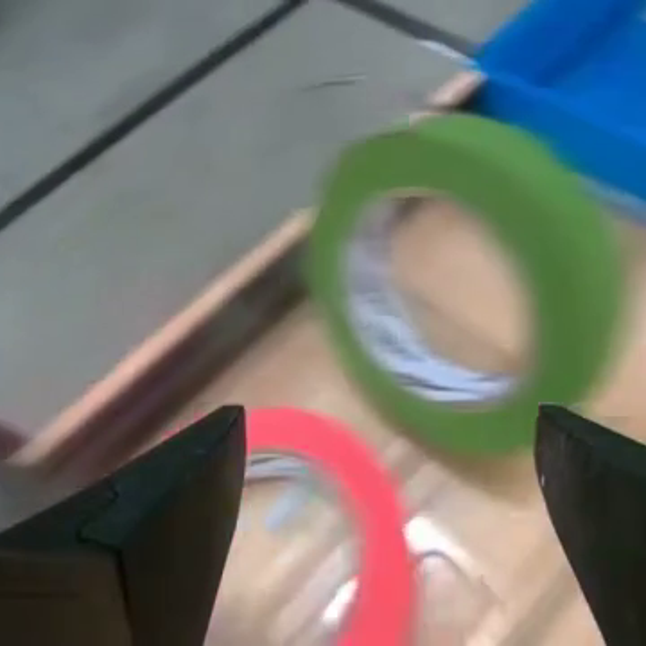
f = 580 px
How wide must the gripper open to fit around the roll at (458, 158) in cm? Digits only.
11.1
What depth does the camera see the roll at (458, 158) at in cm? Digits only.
16.7
